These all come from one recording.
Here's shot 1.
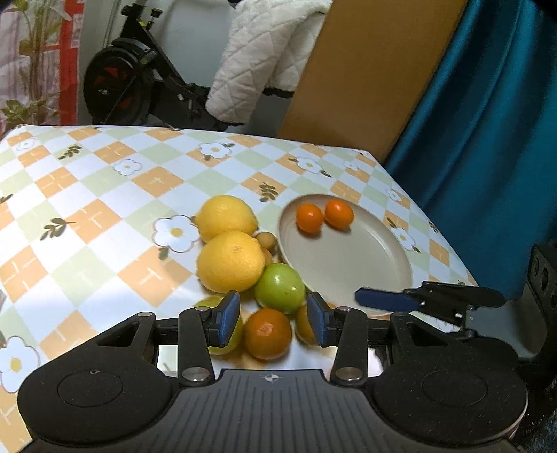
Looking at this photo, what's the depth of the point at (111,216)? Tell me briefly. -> Close to 263 millimeters.
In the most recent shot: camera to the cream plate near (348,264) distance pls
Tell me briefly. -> Close to 324 millimeters.
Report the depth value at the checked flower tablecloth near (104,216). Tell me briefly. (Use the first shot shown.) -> About 258 millimeters from the camera.
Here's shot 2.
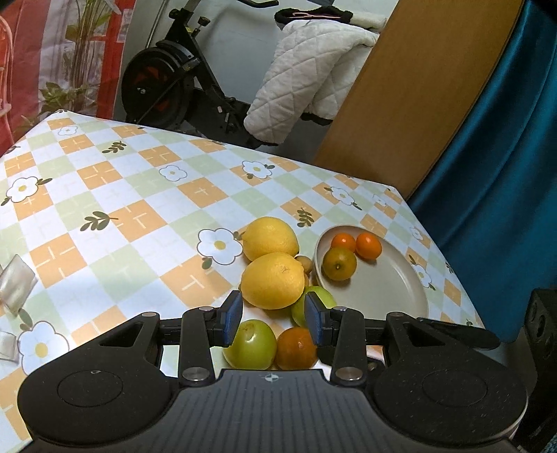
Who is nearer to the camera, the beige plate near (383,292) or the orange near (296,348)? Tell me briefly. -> The orange, it seems.
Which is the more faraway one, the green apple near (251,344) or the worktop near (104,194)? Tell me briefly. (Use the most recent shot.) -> The worktop is further.
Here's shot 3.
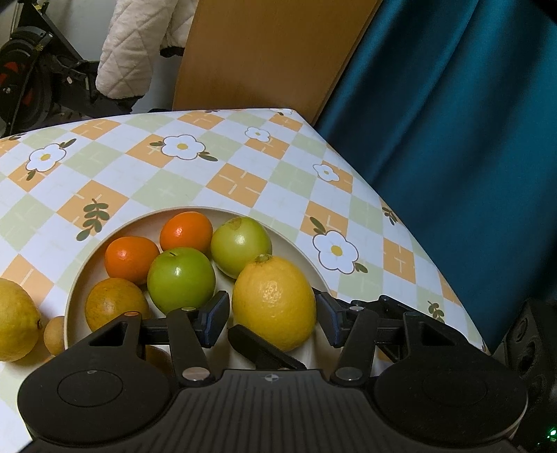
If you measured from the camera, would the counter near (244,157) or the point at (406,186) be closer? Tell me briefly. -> The counter near (244,157), by the look of it.
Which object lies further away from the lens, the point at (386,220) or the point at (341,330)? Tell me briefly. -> The point at (386,220) is the farther one.
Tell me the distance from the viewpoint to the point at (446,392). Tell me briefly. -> 45 millimeters or so.
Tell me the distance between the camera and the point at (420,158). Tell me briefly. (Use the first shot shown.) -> 618 millimeters or so.
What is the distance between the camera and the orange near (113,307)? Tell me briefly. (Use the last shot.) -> It's about 123 millimeters away.
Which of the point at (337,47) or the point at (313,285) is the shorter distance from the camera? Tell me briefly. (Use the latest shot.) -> The point at (313,285) is nearer the lens.
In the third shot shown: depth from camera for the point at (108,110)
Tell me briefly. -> Maybe 720 millimeters.
